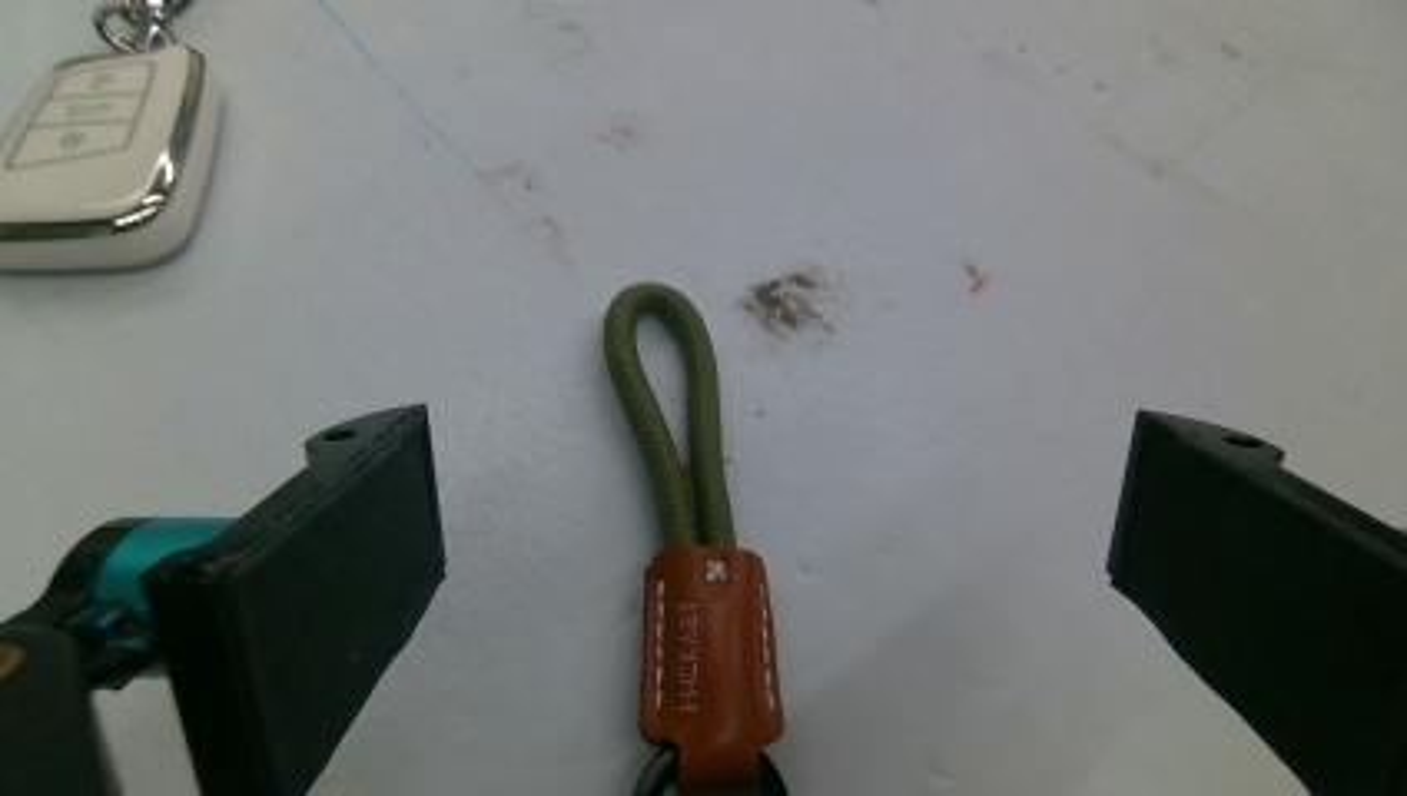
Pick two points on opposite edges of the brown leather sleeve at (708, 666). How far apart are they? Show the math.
True size ≈ 2.3 cm
Opposite edges: (645, 666), (774, 666)
Size in pixels = 774 - 645 = 129 px
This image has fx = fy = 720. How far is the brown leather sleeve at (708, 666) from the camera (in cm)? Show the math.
Depth = focal length * true size / size in pixels = 720 * 2.3 / 129 = 12.8 cm
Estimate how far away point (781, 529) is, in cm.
15.0
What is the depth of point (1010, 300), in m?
0.193
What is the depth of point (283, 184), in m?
0.182
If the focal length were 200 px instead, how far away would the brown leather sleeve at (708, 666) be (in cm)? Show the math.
Depth = focal length * true size / size in pixels = 200 * 2.3 / 129 = 3.6 cm
